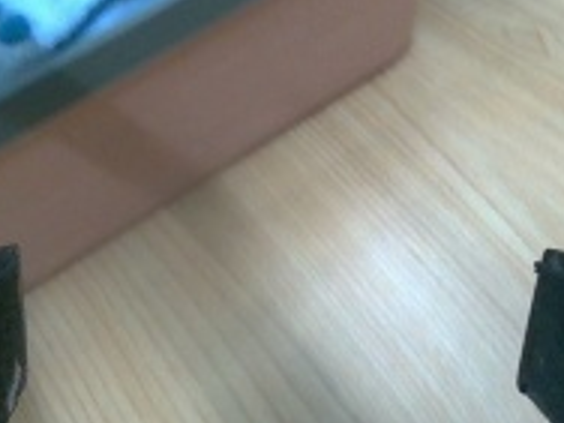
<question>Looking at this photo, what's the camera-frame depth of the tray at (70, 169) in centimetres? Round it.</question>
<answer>~20 centimetres.</answer>
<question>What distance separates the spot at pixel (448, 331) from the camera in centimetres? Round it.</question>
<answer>~21 centimetres.</answer>
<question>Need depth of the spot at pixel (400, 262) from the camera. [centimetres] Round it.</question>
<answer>~23 centimetres.</answer>
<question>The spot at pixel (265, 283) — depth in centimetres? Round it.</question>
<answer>~23 centimetres.</answer>
